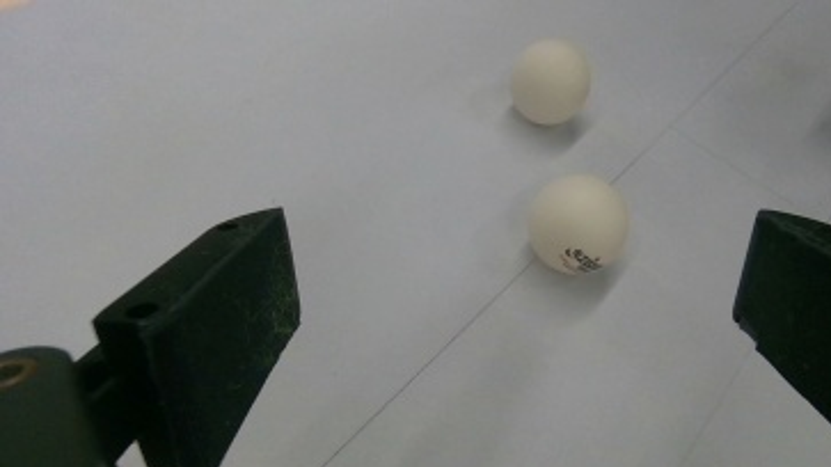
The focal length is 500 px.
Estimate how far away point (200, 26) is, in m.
0.272
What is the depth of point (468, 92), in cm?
26.5
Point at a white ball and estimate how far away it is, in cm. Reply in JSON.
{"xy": [578, 214], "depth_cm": 18.4}
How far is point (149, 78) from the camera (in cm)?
24.7
